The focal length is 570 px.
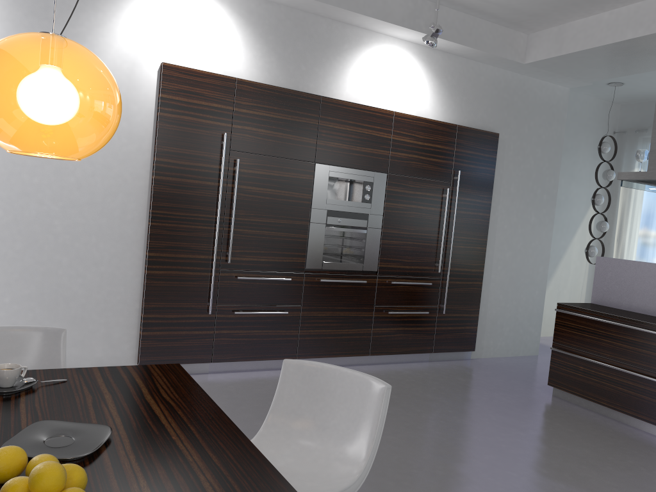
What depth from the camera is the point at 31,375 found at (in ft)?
6.59

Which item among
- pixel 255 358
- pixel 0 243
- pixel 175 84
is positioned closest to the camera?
pixel 0 243

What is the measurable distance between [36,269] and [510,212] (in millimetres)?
4802

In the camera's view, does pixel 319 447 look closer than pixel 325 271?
Yes

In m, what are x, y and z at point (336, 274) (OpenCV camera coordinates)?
(0.08, 0.27, 5.33)

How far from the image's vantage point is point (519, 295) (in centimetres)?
663

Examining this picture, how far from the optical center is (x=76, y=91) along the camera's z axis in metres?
1.35

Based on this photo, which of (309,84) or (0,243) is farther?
(309,84)

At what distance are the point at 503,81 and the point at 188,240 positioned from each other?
3.85 metres

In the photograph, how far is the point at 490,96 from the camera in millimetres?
6120

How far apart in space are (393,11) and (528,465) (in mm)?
3846

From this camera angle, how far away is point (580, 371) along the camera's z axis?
193 inches

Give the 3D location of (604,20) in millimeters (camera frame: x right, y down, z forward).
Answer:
(2490, -2034, 5117)

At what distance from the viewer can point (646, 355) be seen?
441 cm

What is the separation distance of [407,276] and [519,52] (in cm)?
259

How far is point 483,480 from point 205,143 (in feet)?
10.5

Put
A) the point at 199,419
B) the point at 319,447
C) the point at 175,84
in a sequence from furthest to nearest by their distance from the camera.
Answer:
the point at 175,84 → the point at 319,447 → the point at 199,419

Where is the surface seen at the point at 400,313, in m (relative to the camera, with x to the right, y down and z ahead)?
(0.73, 0.68, 5.68)

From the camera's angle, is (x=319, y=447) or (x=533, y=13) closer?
(x=319, y=447)

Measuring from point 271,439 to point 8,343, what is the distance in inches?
50.3

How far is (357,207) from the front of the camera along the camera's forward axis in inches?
211

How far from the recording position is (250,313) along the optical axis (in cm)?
490

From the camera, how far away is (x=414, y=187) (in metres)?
5.67
